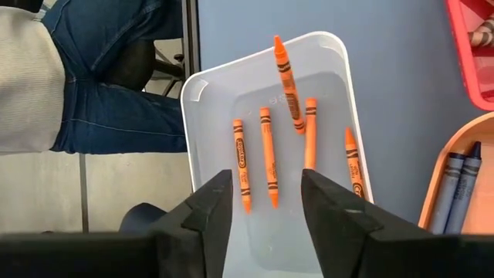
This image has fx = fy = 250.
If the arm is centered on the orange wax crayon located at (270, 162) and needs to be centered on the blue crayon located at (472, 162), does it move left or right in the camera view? right
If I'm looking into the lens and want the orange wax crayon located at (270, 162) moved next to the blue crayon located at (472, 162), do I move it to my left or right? left
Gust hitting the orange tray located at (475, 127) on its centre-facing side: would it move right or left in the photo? right
